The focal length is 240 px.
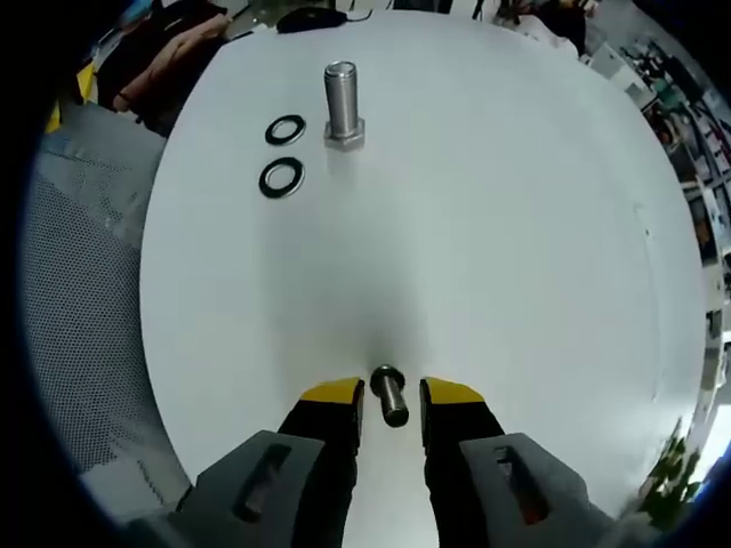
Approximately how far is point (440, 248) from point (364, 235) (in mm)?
50

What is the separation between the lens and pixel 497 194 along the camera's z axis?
16.5 centimetres

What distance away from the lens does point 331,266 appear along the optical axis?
14.9cm

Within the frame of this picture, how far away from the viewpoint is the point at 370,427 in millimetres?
131

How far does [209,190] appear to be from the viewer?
0.155 meters

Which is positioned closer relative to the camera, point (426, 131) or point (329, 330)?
point (329, 330)

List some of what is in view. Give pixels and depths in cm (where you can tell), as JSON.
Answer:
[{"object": "small bolt", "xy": [390, 395]}, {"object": "threaded stud", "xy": [343, 103], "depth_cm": 12.3}]

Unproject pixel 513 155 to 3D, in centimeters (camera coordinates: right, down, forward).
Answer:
(11.8, -10.5, 17.4)

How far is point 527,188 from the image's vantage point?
16.9cm

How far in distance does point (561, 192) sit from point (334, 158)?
205 millimetres

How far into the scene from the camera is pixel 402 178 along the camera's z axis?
16.2 cm

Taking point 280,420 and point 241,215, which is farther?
point 241,215

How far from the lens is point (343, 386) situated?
0.310ft

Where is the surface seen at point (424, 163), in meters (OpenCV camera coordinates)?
(0.032, -0.082, 0.166)

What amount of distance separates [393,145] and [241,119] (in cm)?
15.5

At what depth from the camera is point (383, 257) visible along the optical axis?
15.1 cm

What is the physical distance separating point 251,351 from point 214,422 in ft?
0.249
